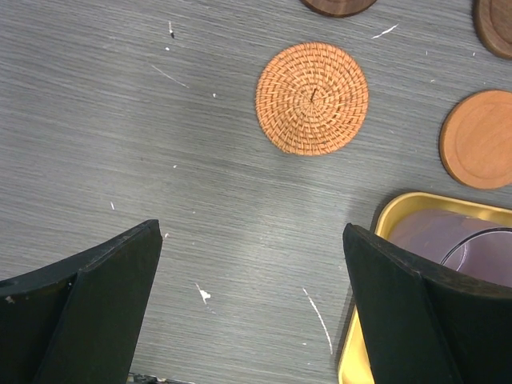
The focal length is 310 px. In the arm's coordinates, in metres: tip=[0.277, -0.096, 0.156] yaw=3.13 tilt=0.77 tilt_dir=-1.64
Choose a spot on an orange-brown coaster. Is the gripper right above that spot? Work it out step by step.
Orange-brown coaster: at (312, 92)
Spot straight below the gripper: (244, 194)
Error right in the image ≈ 0.058 m
Error up in the image ≈ 0.092 m
Image right, in the arm's axes = (cos(yaw), sin(yaw)) = (cos(3.13), sin(3.13)) = (-1.000, 0.012)
Image up, in the arm's axes = (-sin(yaw), cos(yaw)) = (-0.012, -1.000)
Move = error right · image right + error up · image up = 0.058 · (-1.000, 0.012) + 0.092 · (-0.012, -1.000) = (-0.059, -0.091) m
Target = tip + move = (0.277, -0.096) + (-0.059, -0.091) = (0.218, -0.187) m
Distance to move = √((-0.059)² + (-0.091)²) = 0.108 m
Lined up (within 0.02 m)? 0.108 ≥ 0.02, so no
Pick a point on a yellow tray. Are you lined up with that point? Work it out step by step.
Yellow tray: at (354, 371)
Spot straight below the gripper: (244, 194)
Error right in the image ≈ 0.114 m
Error up in the image ≈ -0.182 m
Image right, in the arm's axes = (cos(yaw), sin(yaw)) = (cos(3.13), sin(3.13)) = (-1.000, 0.012)
Image up, in the arm's axes = (-sin(yaw), cos(yaw)) = (-0.012, -1.000)
Move = error right · image right + error up · image up = 0.114 · (-1.000, 0.012) + (-0.182) · (-0.012, -1.000) = (-0.112, 0.183) m
Target = tip + move = (0.277, -0.096) + (-0.112, 0.183) = (0.165, 0.087) m
Distance to move = √((-0.112)² + 0.183²) = 0.215 m
Lined up (within 0.02 m)? 0.215 ≥ 0.02, so no
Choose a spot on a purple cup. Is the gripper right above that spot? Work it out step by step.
Purple cup: at (456, 242)
Spot straight below the gripper: (244, 194)
Error right in the image ≈ 0.144 m
Error up in the image ≈ -0.021 m
Image right, in the arm's axes = (cos(yaw), sin(yaw)) = (cos(3.13), sin(3.13)) = (-1.000, 0.012)
Image up, in the arm's axes = (-sin(yaw), cos(yaw)) = (-0.012, -1.000)
Move = error right · image right + error up · image up = 0.144 · (-1.000, 0.012) + (-0.021) · (-0.012, -1.000) = (-0.144, 0.023) m
Target = tip + move = (0.277, -0.096) + (-0.144, 0.023) = (0.133, -0.073) m
Distance to move = √((-0.144)² + 0.023²) = 0.146 m
Lined up (within 0.02 m)? 0.146 ≥ 0.02, so no
